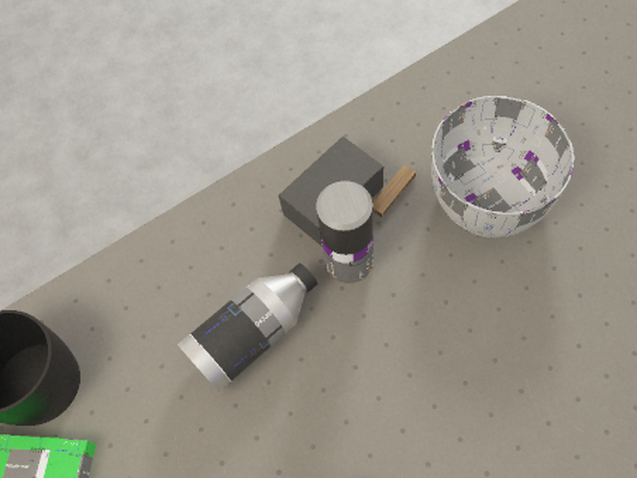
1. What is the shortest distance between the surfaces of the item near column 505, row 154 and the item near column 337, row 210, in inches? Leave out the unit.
3.3
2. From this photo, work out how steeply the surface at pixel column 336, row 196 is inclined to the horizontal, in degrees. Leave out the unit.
0
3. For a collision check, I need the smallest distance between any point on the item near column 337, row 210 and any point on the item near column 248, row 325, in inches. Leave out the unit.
0.9
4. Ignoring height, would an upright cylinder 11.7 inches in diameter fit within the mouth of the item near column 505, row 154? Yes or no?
No.
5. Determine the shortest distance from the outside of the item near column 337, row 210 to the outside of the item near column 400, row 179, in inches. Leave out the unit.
1.6
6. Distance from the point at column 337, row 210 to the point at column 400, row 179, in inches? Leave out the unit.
7.0
